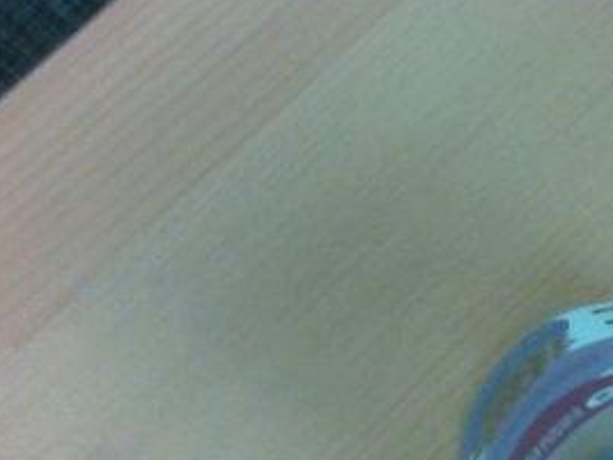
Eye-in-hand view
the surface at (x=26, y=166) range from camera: 326 mm
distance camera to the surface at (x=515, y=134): 324 mm
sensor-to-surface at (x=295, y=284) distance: 327 mm
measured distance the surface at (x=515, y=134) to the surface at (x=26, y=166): 112 mm
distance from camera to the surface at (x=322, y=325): 327 mm
